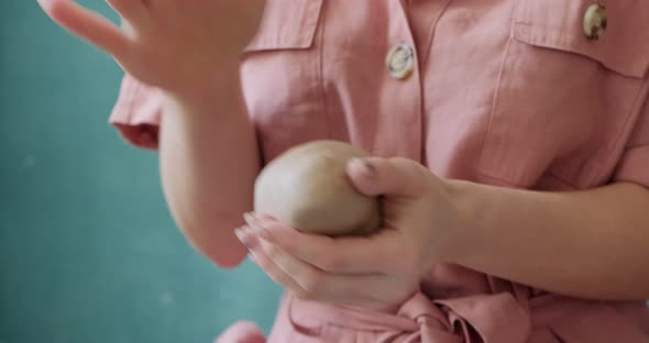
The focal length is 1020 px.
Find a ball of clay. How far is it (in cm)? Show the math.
Location: (317, 190)
Edges: (262, 172), (380, 213)
Size in pixels = sqrt((380 - 262)^2 + (213 - 172)^2) = 125 px
Actual size: about 8.5 cm
Depth = focal length * actual size / size in pixels = 1020 * 8.5 / 125 = 69.4 cm
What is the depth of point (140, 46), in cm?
69.9
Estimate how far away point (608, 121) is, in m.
0.81
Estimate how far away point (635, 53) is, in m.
0.80
